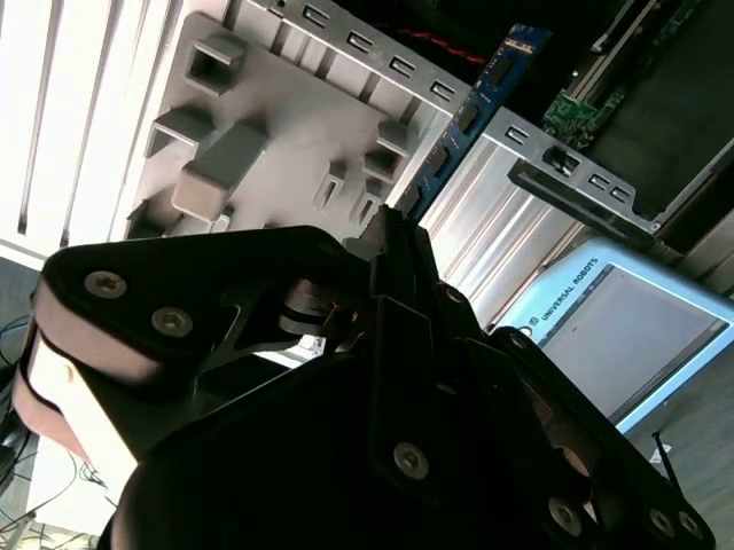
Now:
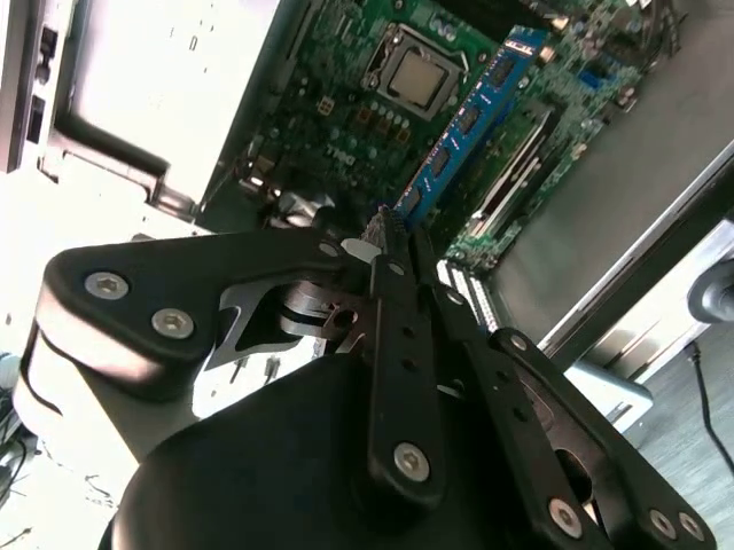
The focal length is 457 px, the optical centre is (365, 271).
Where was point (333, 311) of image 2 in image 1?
moved
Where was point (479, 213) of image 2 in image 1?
[604, 41]
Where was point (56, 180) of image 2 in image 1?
out of view
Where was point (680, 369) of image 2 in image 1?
hidden
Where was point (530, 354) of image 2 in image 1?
on the gripper
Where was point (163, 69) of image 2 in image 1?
out of view
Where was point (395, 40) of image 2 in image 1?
out of view
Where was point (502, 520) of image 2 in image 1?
on the gripper
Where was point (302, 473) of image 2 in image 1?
on the gripper
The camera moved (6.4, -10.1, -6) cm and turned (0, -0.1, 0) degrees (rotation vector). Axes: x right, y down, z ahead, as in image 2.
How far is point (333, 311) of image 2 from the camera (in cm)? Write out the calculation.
In image 1: it moved, so can't triangulate
Estimated depth ~ 11.5 cm
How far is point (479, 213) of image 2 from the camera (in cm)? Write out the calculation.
In image 1: (604, 41)
Lens distortion: small
With the camera's turn undone = (604, 41) rotated by (0, 0.1, 0) degrees = (605, 41)
Parallax in y = 41 - 213 = -172 px
Pixels from centre = 41 - 271 = -230 px
Depth = (focal length * move down - pixels from centre * move ahead) / parallax = (457 * (-10.1) - (-230) * (-6)) / (-172) = (-4615.7 - 1380) / (-172) = -5995.7 / (-172) = 34.9 cm
